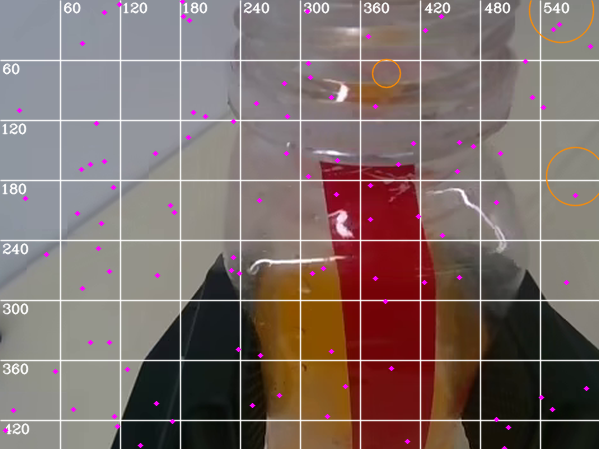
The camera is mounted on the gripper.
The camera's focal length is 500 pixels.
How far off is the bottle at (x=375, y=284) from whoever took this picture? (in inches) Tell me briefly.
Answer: The depth is 2.3 inches.
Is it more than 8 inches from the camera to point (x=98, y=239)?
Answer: Yes
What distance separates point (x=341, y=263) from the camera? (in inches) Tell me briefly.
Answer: It's 2.4 inches away.
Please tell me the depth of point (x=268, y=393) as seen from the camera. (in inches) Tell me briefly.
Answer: I'd estimate 2.8 inches.
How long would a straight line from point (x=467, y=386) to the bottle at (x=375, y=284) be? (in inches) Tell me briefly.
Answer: Close to 0.9 inches.
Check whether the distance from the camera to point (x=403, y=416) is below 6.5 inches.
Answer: Yes
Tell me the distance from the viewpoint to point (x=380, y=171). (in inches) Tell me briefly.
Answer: Looks like 2.7 inches.
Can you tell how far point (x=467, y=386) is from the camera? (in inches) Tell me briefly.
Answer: About 2.7 inches from the camera.
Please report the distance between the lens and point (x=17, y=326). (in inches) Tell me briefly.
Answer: 15.4 inches or so.
